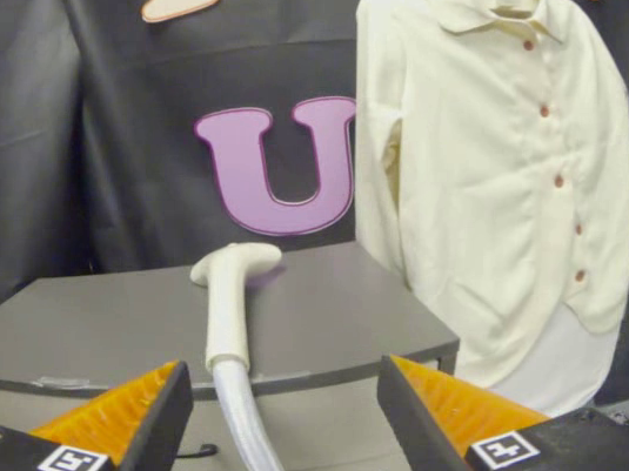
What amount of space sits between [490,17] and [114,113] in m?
0.667

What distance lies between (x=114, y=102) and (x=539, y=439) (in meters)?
0.794

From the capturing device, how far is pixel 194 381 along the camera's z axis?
267 millimetres

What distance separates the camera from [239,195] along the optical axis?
764mm

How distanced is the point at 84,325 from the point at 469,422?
39.2 cm

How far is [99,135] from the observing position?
0.629 metres

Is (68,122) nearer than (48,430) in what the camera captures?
No

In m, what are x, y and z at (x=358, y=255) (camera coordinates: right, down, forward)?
(0.059, 0.032, 0.522)

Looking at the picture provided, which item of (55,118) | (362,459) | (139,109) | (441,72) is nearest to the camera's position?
(362,459)

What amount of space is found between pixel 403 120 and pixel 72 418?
0.399 metres

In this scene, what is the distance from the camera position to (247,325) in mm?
349

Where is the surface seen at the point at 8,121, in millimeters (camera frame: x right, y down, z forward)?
(-511, -209, 467)

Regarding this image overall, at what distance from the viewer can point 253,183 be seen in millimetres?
758

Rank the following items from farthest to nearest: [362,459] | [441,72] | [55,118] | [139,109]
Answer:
[139,109] > [55,118] > [441,72] > [362,459]

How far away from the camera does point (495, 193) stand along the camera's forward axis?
0.409 m

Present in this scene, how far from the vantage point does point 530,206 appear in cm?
41.7

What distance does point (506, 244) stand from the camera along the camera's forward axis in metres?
0.418

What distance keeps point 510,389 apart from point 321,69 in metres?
0.713

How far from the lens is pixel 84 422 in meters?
0.090

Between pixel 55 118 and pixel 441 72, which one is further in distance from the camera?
pixel 55 118

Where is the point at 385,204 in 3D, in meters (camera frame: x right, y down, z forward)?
(0.079, -0.038, 0.424)

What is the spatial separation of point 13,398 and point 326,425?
28.8 centimetres

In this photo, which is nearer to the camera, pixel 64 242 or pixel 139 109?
pixel 64 242
